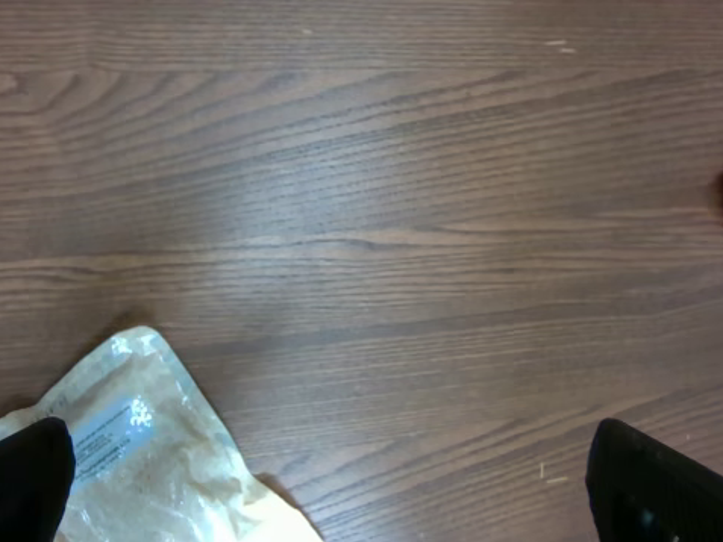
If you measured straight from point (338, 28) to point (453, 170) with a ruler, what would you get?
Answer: 13.9 centimetres
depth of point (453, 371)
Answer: 40.1 centimetres
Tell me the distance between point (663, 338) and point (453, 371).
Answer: 20.3 centimetres
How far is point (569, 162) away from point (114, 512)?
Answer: 43.1 centimetres
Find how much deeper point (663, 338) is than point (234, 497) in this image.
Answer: 11.9 centimetres
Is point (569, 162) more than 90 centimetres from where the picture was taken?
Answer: no
